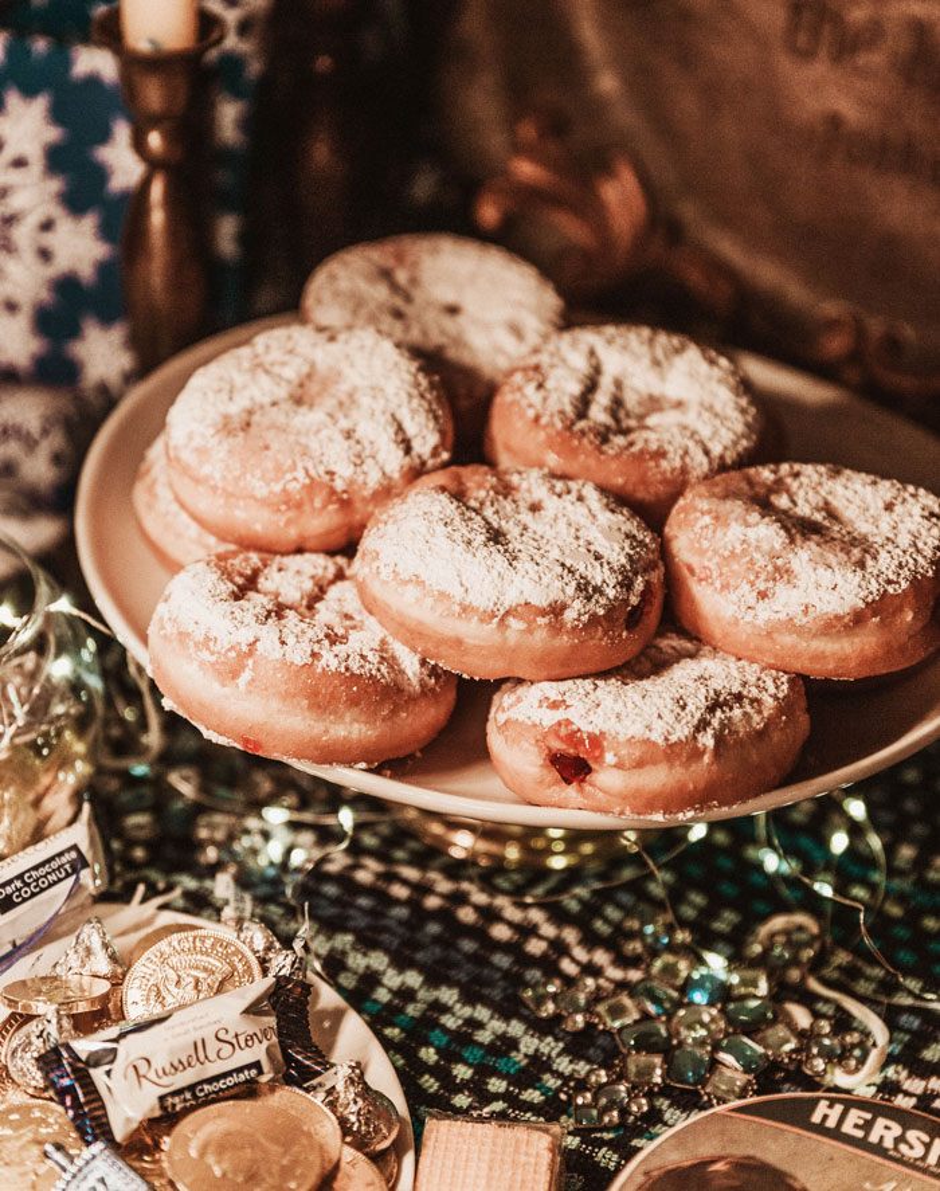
[request] From the camera, how far is the russell stover candy wrapper near (165,1061)? Roughly is fine.
[reply] about 20 inches
[request] Which object lies further away from the lens, the jelly donut near (650,733) or point (721,450)?
[reply] point (721,450)
[request] Give the depth of point (504,924) relative to the camera. Roughly is fine.
[reply] about 24 inches
[request] The gold foil chocolate coin near (187,971) is less than 50 inches from camera, true? Reply YES or NO.
[reply] YES
[request] Does the brass candlestick holder near (165,189) fall at a range of less than 12 inches from the camera? Reply YES or NO.
[reply] NO
[request] From the camera, how far is point (615,469)? Roughly is fine.
[reply] about 23 inches
[request] How far back from the lens is point (126,732)? Roughly is fine.
[reply] about 26 inches
[request] Tell me how far it is between the jelly donut near (650,733) and the russell stover candy wrapper near (165,1061). Roughly is fine.
[reply] about 6 inches
